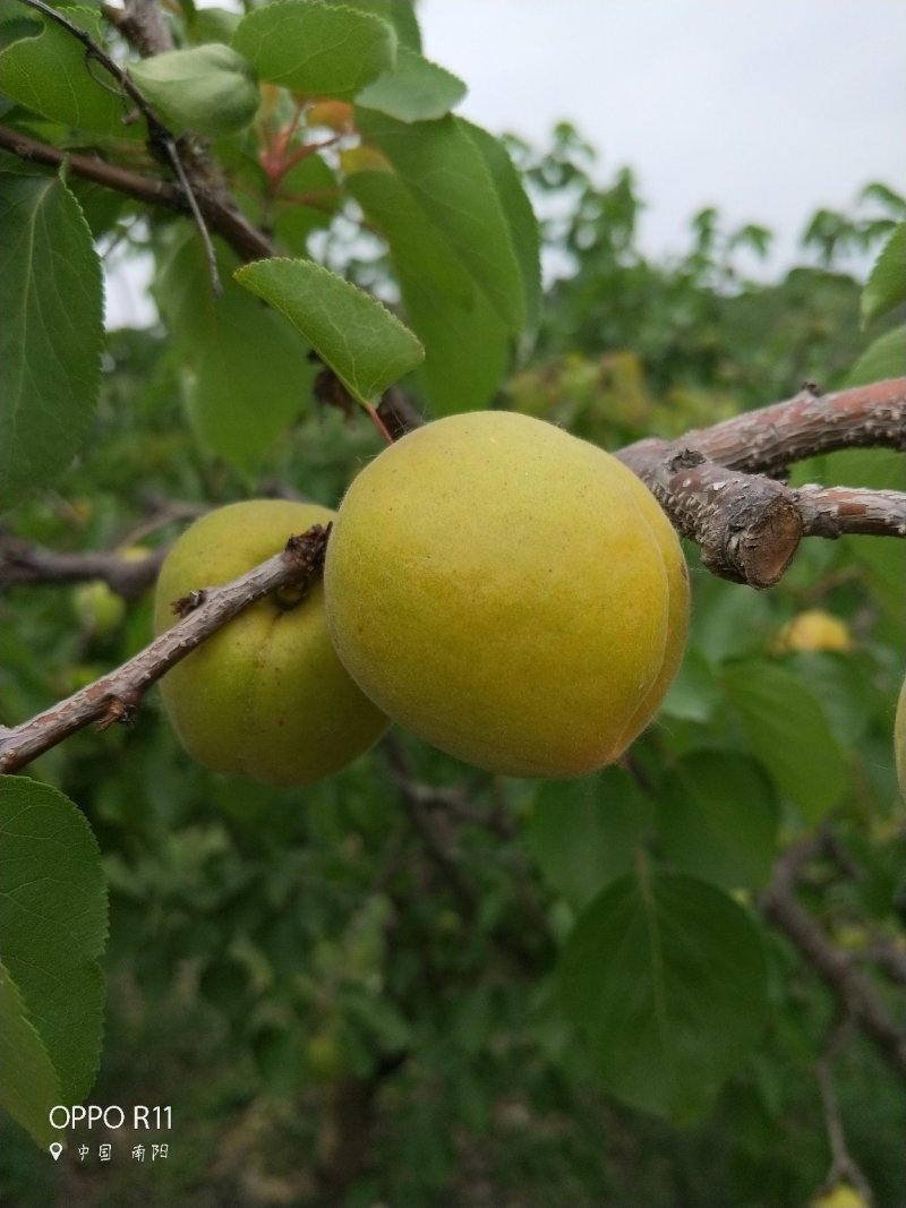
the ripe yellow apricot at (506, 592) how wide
About 1.9 in.

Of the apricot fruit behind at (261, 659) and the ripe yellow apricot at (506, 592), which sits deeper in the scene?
The apricot fruit behind sits farther back.

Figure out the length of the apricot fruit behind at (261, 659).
I'd put the apricot fruit behind at (261, 659) at 1.8 in.

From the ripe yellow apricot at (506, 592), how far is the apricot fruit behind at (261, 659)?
Around 2.0 in, point to point.

